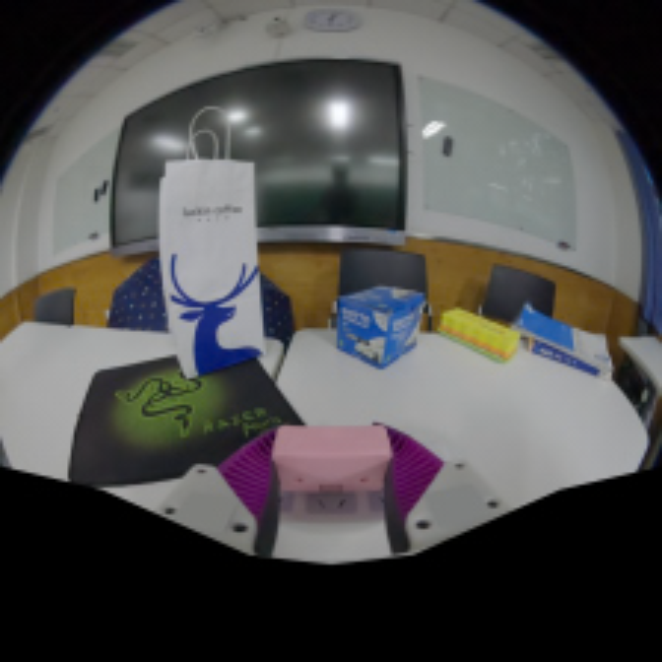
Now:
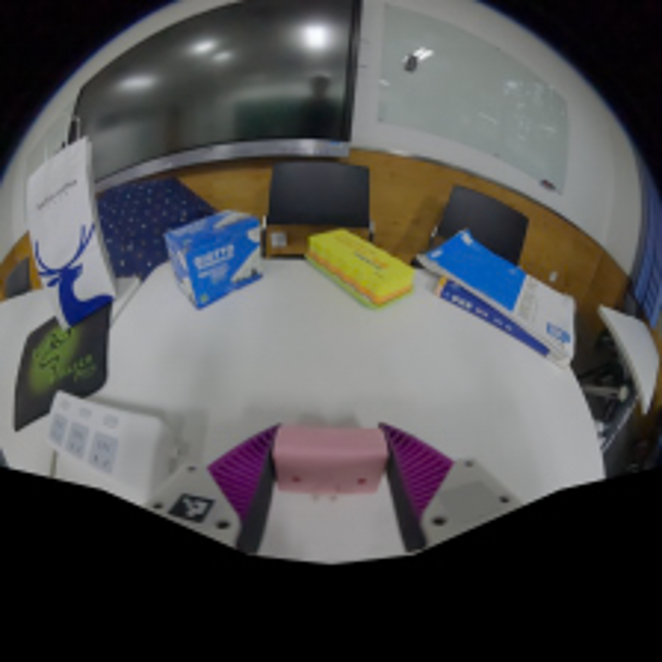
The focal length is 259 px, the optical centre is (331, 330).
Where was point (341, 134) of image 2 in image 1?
[397, 223]
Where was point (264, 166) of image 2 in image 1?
[326, 253]
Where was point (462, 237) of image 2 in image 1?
[527, 309]
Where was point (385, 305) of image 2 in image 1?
[508, 361]
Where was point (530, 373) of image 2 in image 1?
[593, 387]
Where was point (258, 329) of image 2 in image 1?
[443, 381]
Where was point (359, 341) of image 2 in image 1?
[507, 382]
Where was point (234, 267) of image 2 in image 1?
[408, 335]
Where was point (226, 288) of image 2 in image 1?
[400, 351]
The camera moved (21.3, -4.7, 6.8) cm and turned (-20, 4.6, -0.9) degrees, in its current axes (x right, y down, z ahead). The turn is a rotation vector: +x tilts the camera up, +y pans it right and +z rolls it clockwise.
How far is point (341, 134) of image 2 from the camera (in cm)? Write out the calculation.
Match in image 1: (397, 223)
Lens distortion: too large to triangulate
Estimated depth ≈ 91.1 cm
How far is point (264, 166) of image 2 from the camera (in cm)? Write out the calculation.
Match in image 1: (326, 253)
Lens distortion: too large to triangulate
Estimated depth ≈ 107.8 cm
